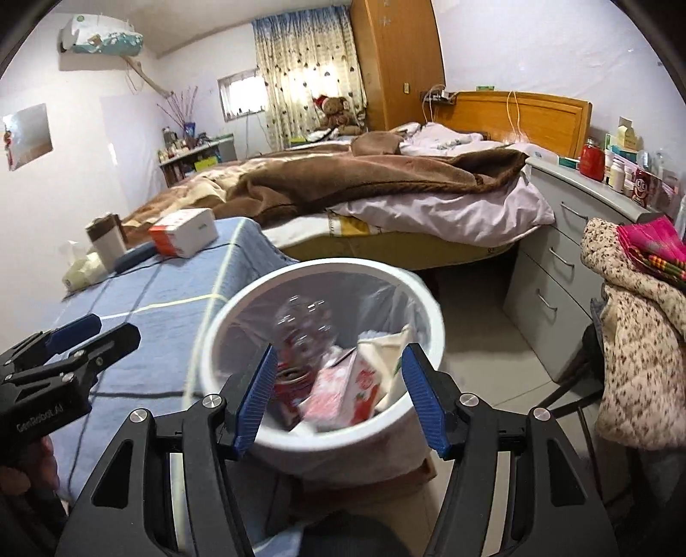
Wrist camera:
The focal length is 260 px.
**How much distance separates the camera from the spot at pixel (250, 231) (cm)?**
54.1

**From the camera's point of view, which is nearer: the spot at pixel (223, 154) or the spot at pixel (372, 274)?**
spot at pixel (372, 274)

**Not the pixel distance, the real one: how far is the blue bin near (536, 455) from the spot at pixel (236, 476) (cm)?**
can't see any blue bin

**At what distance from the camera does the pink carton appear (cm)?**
19.8

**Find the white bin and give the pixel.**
(422, 296)

